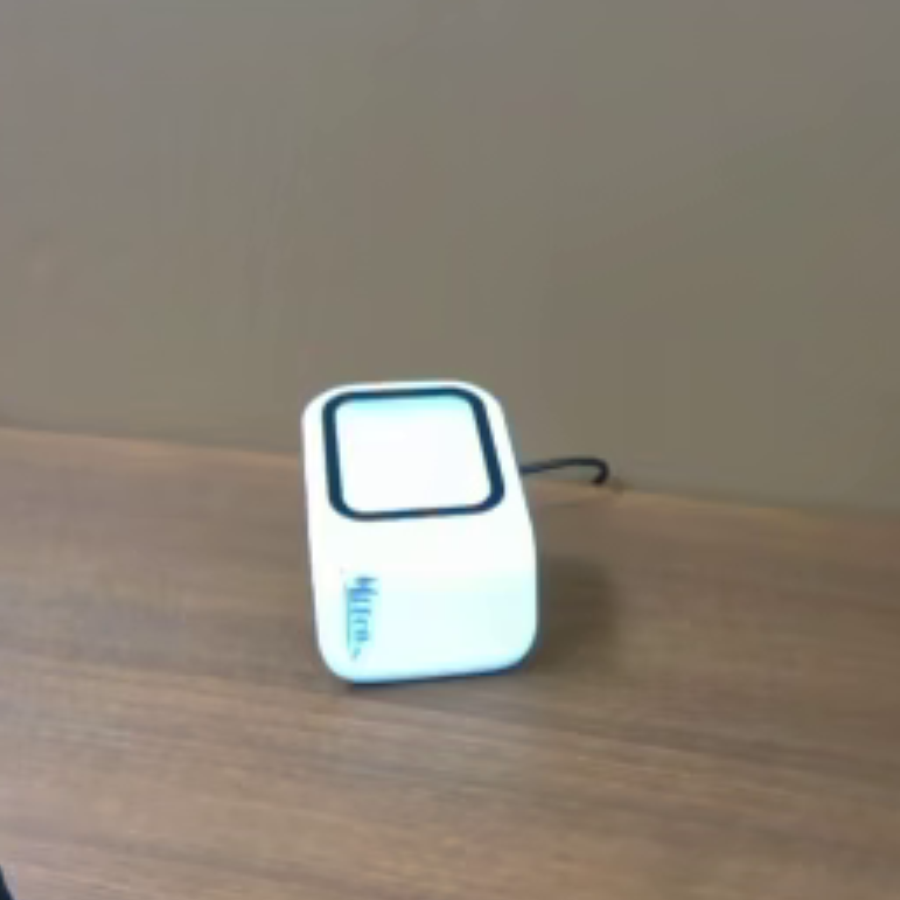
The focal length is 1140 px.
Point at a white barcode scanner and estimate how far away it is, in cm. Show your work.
Location: (418, 516)
Endpoints: (308, 538), (528, 520)
Apparent span = √((528 − 308)² + (538 − 520)²) = 221 px
True span ≈ 9.0 cm
Distance = focal length × true span ÷ apparent span = 1140 × 9.0 ÷ 221 = 46.4 cm
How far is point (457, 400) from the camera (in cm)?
52.6
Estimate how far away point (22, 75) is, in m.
0.628
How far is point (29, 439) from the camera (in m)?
0.702
